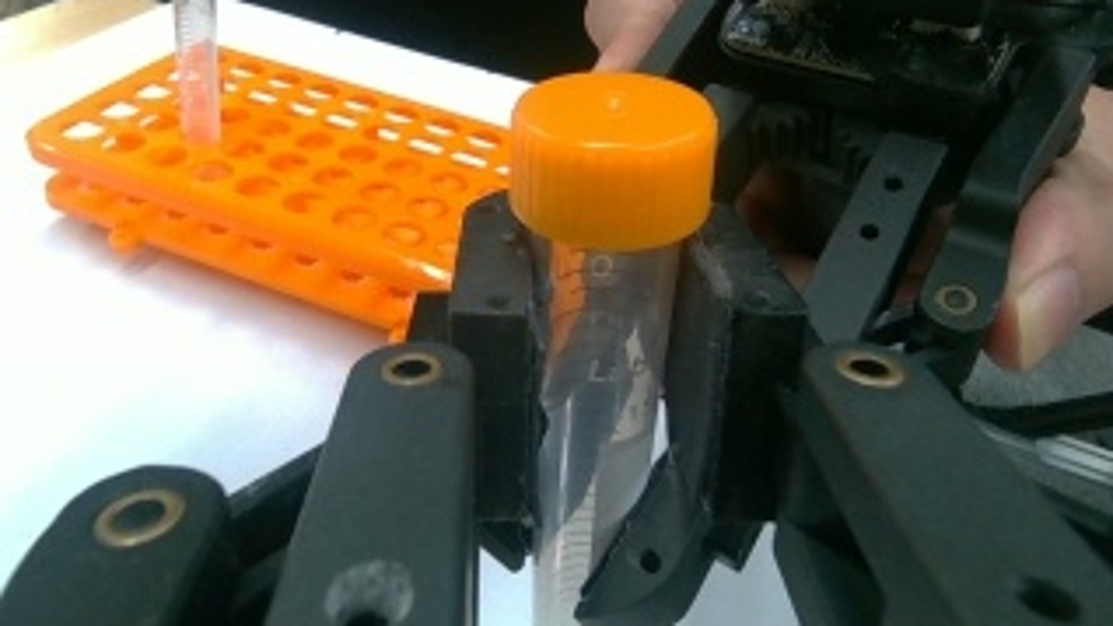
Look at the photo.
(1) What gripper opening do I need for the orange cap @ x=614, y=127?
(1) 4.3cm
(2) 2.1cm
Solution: (2) 2.1cm
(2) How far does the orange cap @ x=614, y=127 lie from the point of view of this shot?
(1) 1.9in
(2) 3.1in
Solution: (2) 3.1in
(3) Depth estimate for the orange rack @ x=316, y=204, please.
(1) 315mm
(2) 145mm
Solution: (1) 315mm
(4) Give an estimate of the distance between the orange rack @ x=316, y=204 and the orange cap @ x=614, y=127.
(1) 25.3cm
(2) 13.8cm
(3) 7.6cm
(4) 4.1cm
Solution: (1) 25.3cm
